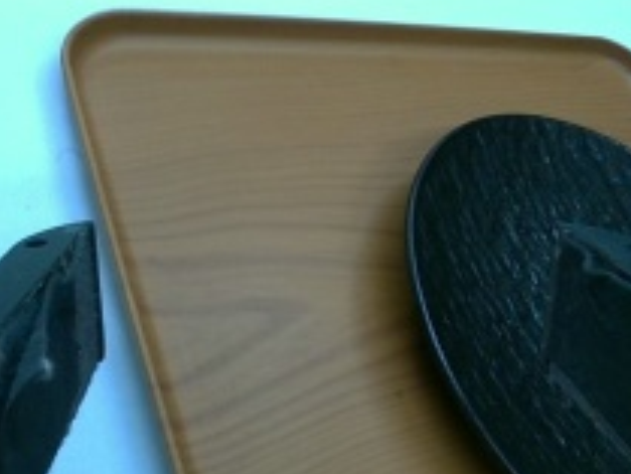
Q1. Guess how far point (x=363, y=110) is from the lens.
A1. 31.0 cm

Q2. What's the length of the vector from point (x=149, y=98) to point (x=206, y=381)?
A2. 11.9 cm

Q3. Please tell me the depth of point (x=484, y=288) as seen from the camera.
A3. 25.8 cm

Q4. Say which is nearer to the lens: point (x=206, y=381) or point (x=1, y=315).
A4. point (x=1, y=315)

